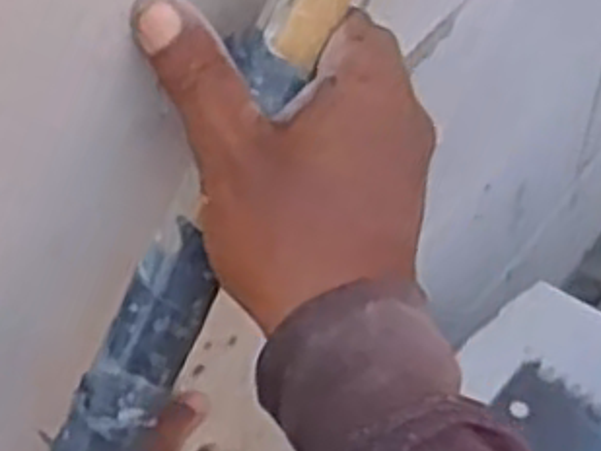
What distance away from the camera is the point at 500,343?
31.52 inches

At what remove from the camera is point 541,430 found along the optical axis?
30.27 inches

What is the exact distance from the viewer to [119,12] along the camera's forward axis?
36.1cm

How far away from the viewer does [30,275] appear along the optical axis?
0.401 metres

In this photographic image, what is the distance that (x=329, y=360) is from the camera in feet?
1.093

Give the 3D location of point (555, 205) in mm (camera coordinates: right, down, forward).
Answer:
(220, -19, 1014)

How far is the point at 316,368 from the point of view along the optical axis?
0.335 meters

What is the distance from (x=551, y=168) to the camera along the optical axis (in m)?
0.955

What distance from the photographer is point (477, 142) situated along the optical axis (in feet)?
2.555

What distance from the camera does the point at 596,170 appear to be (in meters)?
1.076
